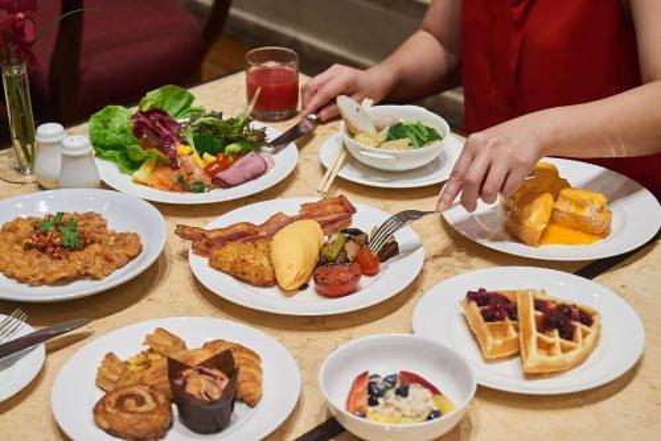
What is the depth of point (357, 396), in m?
1.342
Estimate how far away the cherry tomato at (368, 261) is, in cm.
169.9
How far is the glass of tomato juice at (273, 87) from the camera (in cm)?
236.7
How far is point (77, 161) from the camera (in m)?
1.964
